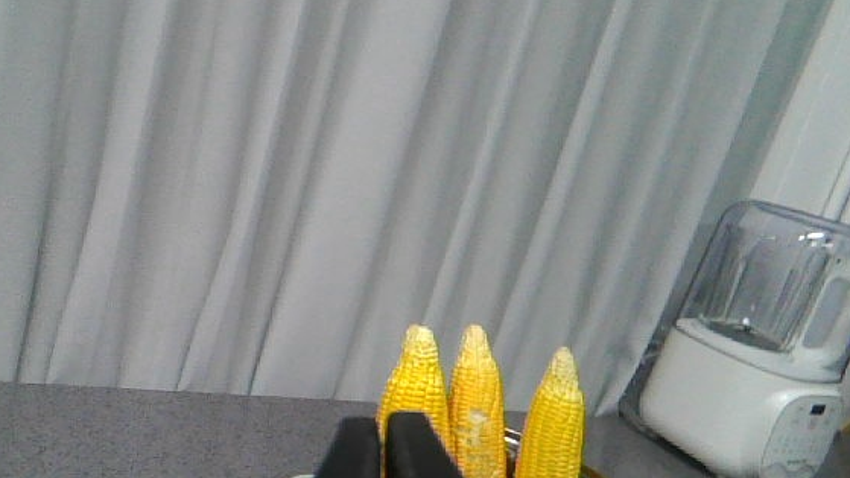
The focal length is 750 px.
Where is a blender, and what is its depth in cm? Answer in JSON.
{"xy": [762, 355], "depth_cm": 98.8}
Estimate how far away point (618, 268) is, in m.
1.026
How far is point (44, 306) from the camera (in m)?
0.764
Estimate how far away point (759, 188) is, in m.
1.105
